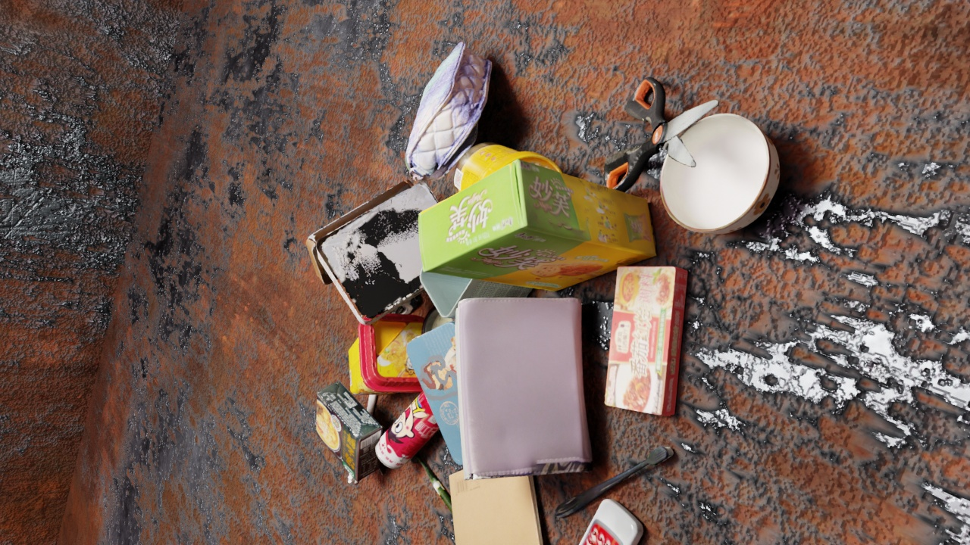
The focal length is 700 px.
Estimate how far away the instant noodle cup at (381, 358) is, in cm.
102.8
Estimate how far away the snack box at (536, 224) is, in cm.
74.5
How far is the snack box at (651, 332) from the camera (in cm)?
73.4
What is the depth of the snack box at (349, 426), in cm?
105.5
